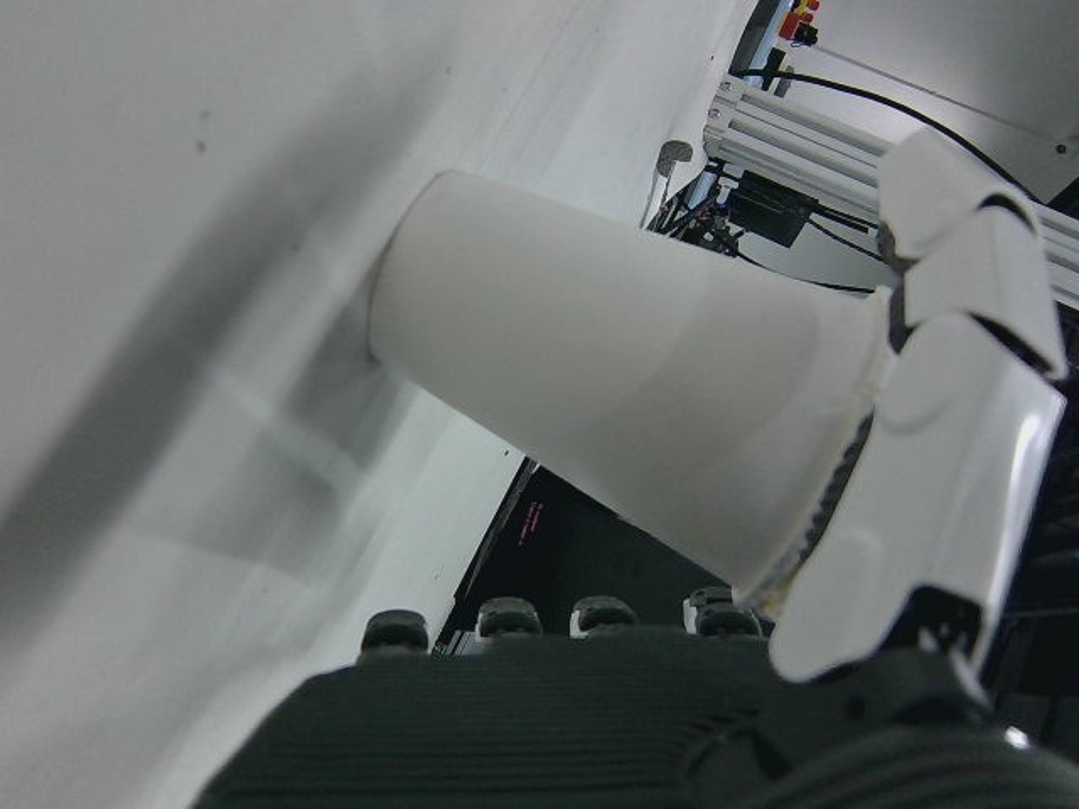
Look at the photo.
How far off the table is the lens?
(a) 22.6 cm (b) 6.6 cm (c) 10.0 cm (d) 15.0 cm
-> b
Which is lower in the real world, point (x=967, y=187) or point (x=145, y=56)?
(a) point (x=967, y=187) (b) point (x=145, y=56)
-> b
